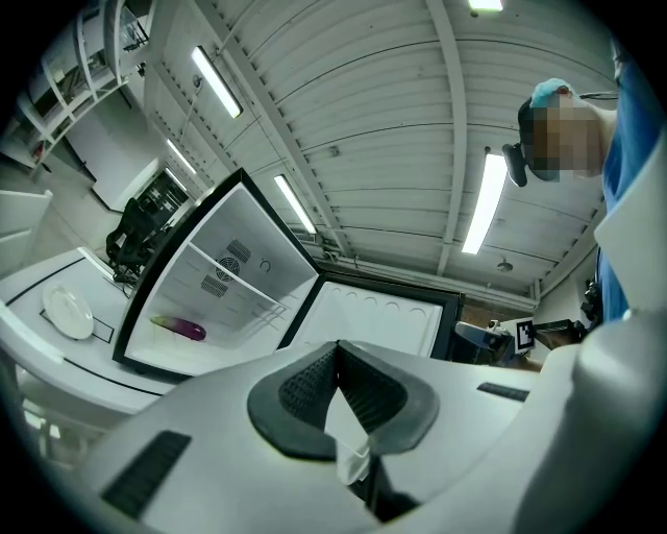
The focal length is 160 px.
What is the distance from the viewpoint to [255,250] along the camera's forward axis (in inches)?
21.62

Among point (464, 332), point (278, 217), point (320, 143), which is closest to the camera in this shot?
point (464, 332)

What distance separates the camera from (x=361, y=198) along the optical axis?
2274mm

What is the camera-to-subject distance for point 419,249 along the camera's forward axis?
2568 millimetres

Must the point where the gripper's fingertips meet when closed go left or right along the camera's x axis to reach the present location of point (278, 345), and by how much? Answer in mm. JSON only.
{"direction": "left", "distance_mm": 186}

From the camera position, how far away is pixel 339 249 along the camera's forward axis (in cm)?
354.4

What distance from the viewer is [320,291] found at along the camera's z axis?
51.0 centimetres

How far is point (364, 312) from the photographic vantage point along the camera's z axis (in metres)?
0.435

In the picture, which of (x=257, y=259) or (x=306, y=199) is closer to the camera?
(x=257, y=259)

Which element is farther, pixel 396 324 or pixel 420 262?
pixel 420 262

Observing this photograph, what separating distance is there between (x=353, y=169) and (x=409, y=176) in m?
0.718

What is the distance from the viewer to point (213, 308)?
44.9 cm

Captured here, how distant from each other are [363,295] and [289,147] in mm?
2261

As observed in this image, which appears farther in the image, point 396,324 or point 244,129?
point 244,129

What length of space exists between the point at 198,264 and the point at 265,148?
2.702 metres

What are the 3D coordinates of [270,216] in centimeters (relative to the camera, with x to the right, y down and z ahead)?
(-15.7, -12.0, 35.8)

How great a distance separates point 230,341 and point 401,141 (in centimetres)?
208.3

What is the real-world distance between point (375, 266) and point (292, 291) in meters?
2.603

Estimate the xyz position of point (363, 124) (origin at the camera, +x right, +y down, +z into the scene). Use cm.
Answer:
(29.9, -150.3, 133.2)

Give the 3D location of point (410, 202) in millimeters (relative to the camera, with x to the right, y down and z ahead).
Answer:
(1005, -844, 1916)

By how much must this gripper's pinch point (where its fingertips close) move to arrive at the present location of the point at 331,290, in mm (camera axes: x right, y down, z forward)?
(-18, 27, 392)

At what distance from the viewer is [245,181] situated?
0.942 feet

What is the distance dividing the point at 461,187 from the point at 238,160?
3.826 meters

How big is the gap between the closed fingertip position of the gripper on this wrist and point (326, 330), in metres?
0.360

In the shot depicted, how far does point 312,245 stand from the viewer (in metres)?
3.719

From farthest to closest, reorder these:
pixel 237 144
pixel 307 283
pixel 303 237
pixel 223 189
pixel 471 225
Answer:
1. pixel 303 237
2. pixel 237 144
3. pixel 471 225
4. pixel 307 283
5. pixel 223 189

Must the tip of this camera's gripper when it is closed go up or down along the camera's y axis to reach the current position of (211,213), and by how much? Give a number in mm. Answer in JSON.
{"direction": "up", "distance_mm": 153}
